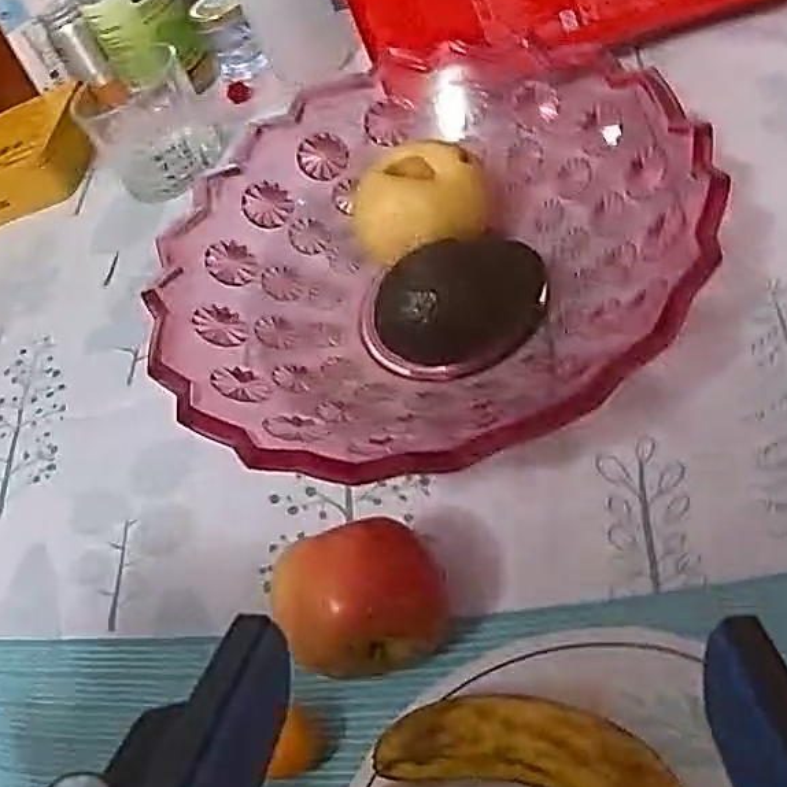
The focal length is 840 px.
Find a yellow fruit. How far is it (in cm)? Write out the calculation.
Position in the image: (417, 196)
Opposite edges: (349, 222), (486, 175)
Size in the image = √((486 - 349)² + (222 - 175)²) = 145 px
Actual size ≈ 7.1 cm
Distance = focal length × actual size / size in the image = 840 × 7.1 / 145 = 41.1 cm
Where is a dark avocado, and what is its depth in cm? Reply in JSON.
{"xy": [459, 298], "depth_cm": 36.9}
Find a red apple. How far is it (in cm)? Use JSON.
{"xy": [364, 595], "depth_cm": 28.9}
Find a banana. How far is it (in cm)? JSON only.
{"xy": [590, 768], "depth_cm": 26.5}
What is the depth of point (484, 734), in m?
0.282
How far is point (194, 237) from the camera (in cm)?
41.2
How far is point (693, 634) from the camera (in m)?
0.313
